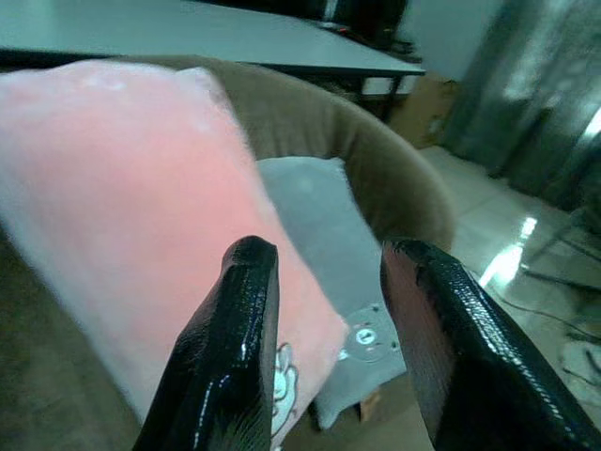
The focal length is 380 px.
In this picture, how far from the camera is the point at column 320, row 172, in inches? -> 25.4 inches
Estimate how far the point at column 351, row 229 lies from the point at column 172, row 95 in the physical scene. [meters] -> 0.331 meters
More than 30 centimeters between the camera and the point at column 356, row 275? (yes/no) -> Yes
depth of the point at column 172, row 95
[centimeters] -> 36.2 centimeters
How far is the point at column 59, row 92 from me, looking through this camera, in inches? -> 12.0 inches
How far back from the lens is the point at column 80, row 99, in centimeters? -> 30.8 centimeters
